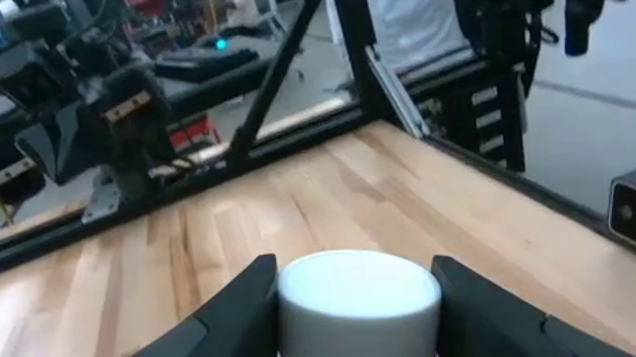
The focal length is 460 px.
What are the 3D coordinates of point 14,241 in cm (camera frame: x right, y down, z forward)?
(-40.0, 8.3, 59.5)

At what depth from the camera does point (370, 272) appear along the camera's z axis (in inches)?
3.85

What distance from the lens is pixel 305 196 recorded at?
1.739 feet

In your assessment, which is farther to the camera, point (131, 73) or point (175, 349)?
point (131, 73)

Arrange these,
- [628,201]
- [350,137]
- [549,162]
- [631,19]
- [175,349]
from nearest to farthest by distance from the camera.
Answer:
[175,349], [628,201], [350,137], [549,162], [631,19]

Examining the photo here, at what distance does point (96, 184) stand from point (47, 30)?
273mm

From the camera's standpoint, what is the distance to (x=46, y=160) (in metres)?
0.395

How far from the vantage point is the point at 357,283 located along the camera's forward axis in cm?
9.3

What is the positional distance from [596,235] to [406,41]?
3.487ft

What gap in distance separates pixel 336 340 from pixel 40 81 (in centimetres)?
41.5

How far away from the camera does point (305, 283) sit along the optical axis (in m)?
0.093

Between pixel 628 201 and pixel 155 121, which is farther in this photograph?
pixel 155 121

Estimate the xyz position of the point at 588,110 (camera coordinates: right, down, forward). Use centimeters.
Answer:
(124.0, -31.2, 213.0)

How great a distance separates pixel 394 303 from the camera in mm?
87

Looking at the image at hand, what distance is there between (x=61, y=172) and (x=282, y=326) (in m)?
0.377

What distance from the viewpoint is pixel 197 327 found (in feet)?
0.226

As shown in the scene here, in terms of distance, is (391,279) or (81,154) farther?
(81,154)

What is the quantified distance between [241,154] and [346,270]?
20.78 inches

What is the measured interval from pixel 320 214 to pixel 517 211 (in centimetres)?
19.3

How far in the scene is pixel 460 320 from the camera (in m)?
0.085

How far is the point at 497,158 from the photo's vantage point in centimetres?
75.4

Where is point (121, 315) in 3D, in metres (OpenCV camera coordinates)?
(-0.188, 0.131, 0.432)

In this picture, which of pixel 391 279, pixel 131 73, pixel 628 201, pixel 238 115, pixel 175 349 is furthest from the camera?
pixel 238 115
